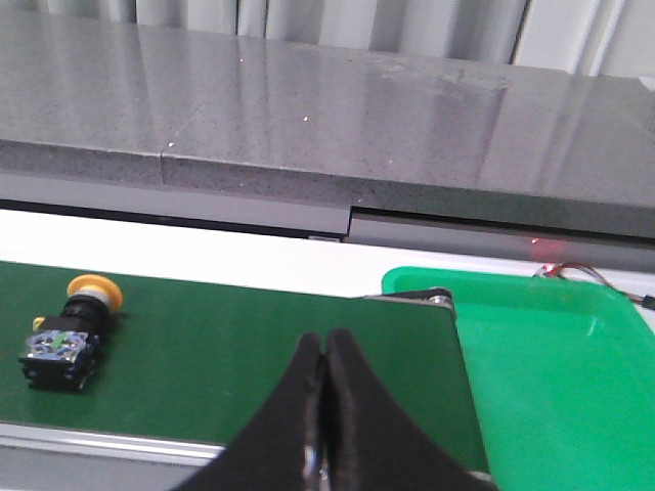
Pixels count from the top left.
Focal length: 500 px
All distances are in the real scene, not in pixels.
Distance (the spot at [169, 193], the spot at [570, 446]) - 47.3 cm
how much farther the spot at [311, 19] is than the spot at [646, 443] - 67.5 cm
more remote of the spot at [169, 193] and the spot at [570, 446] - The spot at [169, 193]
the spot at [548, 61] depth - 108.0 cm
